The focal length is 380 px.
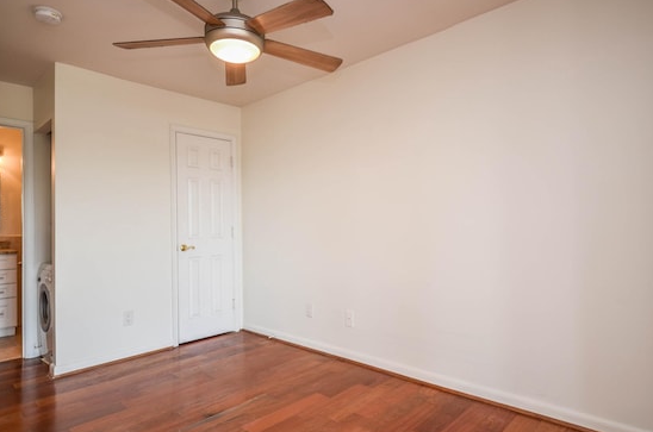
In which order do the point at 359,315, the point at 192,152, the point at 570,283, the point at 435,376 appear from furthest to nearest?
the point at 192,152 → the point at 359,315 → the point at 435,376 → the point at 570,283

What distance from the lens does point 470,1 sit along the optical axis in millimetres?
2353

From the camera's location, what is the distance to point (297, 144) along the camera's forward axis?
368cm

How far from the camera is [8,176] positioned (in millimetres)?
4411

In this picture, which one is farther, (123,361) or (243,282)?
(243,282)

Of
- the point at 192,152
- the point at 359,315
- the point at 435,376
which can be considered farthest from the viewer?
the point at 192,152

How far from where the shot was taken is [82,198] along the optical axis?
3.07 metres

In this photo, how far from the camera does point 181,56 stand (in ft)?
9.50

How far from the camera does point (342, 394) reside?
2.60 m

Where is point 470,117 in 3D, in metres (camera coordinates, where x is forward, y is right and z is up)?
(2.58, 0.95, 0.65)

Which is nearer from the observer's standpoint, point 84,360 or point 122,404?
point 122,404

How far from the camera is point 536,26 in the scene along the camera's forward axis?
2314mm

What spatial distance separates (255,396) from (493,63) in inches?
105

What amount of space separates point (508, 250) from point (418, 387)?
44.7 inches

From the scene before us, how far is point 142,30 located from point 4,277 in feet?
10.5

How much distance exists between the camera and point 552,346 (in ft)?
7.39

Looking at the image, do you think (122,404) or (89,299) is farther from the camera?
(89,299)

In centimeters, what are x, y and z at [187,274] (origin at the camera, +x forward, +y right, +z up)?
(374, -138, -58)

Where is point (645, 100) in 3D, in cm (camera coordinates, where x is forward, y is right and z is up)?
(199, 160, 58)

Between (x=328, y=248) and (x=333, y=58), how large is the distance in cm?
169

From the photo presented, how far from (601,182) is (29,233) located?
4.32 m

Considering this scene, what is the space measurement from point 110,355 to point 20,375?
0.63 meters

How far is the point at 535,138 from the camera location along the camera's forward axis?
231cm
